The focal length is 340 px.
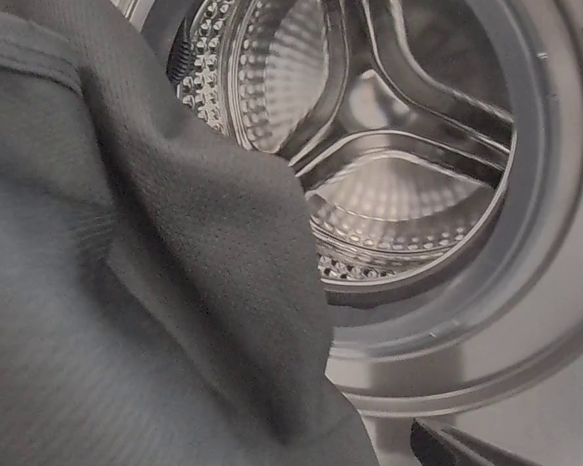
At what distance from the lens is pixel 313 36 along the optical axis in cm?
44.7

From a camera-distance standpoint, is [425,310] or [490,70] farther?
[490,70]

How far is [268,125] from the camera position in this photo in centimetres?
54.5

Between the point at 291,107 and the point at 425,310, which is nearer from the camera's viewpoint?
the point at 425,310

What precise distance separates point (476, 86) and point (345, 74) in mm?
169

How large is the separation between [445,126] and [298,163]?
226mm

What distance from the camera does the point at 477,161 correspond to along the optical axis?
427 millimetres

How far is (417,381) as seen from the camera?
258 mm

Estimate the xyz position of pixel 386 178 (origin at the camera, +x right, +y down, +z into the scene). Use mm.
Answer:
(139, -79, 495)

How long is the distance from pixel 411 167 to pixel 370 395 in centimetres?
31.3

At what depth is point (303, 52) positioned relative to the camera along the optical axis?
0.47m

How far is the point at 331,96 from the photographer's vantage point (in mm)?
460

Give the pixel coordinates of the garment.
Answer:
(109, 300)

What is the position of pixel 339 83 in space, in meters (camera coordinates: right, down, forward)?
(0.068, -0.202, 0.445)

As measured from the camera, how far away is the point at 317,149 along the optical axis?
515 mm

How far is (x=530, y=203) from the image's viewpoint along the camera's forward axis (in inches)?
6.32

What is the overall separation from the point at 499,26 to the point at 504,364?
209mm
